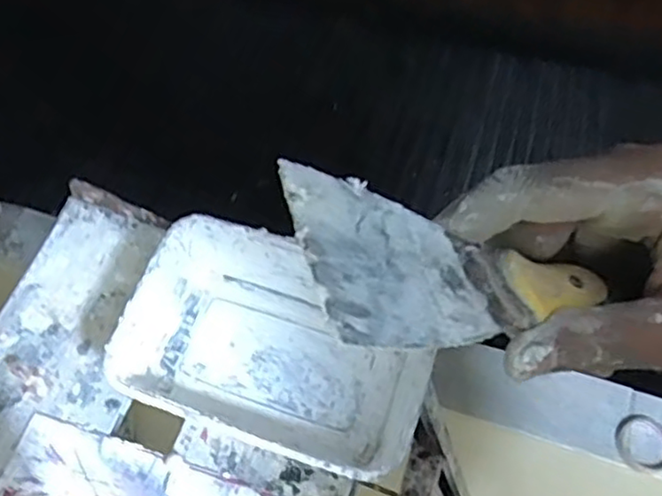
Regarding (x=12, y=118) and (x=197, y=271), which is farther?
(x=12, y=118)

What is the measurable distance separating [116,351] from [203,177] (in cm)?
114.8

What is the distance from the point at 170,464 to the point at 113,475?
0.107 feet

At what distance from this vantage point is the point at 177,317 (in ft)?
1.431

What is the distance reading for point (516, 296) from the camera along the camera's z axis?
23.9 centimetres

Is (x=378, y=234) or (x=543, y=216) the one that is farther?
(x=543, y=216)

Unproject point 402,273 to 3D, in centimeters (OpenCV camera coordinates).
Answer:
(2.1, 0.8, 21.1)

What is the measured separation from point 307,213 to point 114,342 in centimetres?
22.0

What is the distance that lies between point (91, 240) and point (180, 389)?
0.416 ft

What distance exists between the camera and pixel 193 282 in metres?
0.441

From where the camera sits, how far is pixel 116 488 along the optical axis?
38.2 cm

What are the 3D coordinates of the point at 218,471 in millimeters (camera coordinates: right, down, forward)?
(-64, 128, 392)

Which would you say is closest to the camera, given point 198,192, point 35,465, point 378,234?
point 378,234

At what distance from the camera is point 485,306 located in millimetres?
228

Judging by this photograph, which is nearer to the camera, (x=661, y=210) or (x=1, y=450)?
(x=661, y=210)

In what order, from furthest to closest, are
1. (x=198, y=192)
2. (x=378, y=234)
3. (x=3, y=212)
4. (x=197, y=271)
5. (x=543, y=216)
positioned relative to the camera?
(x=198, y=192) → (x=3, y=212) → (x=197, y=271) → (x=543, y=216) → (x=378, y=234)

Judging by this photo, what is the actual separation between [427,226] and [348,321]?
0.069 meters

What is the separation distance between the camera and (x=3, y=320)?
1.419 ft

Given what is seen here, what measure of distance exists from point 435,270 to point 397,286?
2.3cm

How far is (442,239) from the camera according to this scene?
23.9cm

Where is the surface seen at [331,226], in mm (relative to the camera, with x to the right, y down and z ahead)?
(0, -6, 203)

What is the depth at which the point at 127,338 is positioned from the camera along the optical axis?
38.7cm

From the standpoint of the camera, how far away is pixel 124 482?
38.3 centimetres
